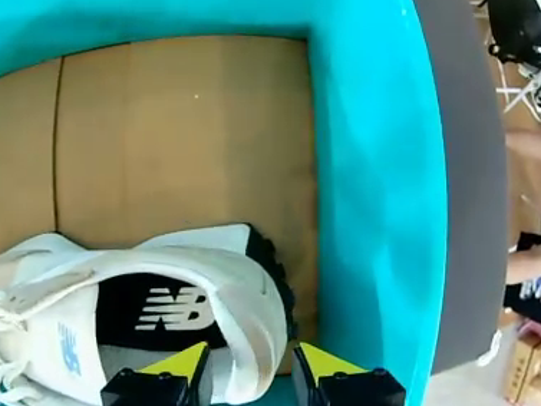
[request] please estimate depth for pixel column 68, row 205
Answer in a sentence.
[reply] It's 20.1 cm away.
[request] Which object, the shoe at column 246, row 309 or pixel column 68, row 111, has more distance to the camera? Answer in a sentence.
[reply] Pixel column 68, row 111 is the more distant one.
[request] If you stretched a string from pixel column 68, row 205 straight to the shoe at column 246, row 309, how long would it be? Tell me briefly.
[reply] Best guess: 17.8 cm.
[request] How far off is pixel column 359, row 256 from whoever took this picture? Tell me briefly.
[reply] 15.9 cm, roughly.
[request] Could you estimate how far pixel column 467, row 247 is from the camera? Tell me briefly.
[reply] 25.7 cm, roughly.
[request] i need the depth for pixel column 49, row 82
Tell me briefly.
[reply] Estimated at 19.7 cm.
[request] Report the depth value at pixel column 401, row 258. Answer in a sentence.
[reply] The depth is 11.9 cm.
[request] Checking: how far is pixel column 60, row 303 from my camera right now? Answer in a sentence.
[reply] It's 10.6 cm away.
